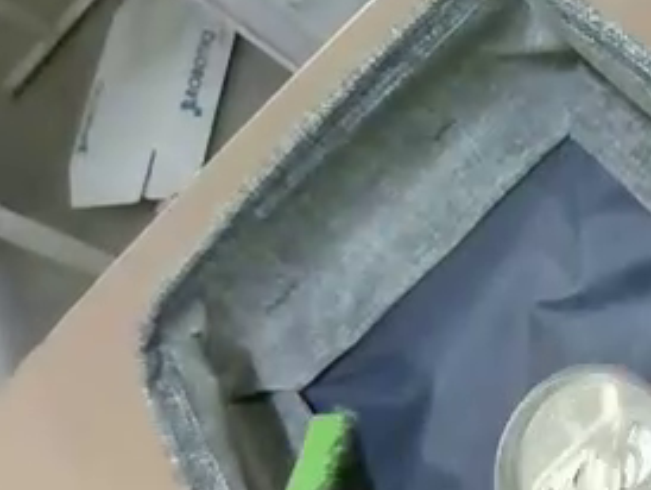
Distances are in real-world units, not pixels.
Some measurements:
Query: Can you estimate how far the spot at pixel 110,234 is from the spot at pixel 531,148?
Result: Just about 167.4 centimetres.
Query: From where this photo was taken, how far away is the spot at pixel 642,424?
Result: The camera is 17.0 centimetres from the spot at pixel 642,424.
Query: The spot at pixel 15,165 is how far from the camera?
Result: It's about 231.9 centimetres away.
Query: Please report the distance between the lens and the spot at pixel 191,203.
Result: 47.6 centimetres or so.
